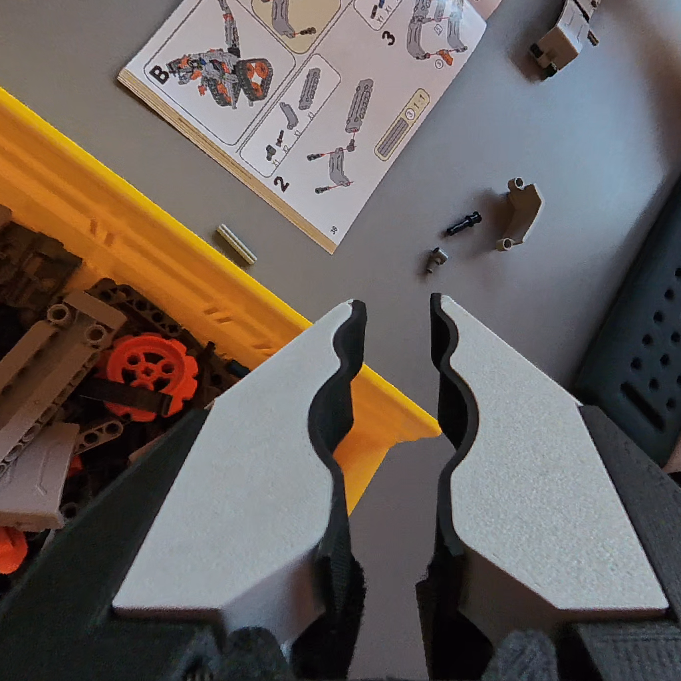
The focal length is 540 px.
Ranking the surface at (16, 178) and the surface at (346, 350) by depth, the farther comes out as the surface at (16, 178).
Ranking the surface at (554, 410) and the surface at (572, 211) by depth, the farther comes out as the surface at (572, 211).
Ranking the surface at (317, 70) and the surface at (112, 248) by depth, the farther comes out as the surface at (317, 70).
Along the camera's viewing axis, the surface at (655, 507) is 2.8 inches out.
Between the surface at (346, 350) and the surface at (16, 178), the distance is 5.5 inches.
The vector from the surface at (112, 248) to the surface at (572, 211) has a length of 11.9 inches.
